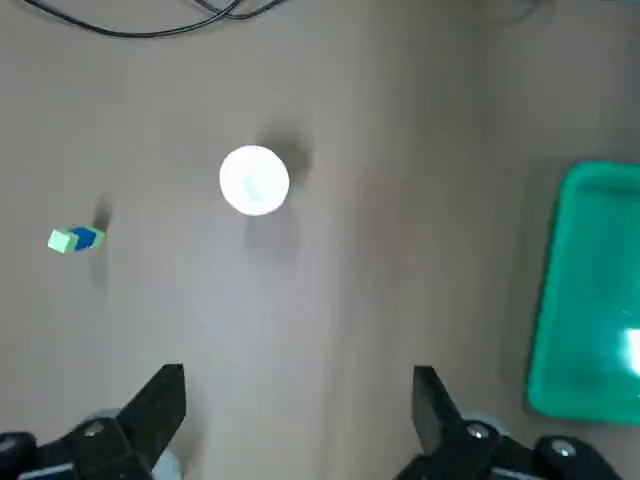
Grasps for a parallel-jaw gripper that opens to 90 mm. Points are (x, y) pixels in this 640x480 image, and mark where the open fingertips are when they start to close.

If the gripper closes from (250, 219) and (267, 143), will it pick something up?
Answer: Yes

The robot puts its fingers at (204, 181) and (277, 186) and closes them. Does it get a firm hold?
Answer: No

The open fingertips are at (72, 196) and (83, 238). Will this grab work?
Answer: No

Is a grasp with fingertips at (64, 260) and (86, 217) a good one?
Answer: Yes

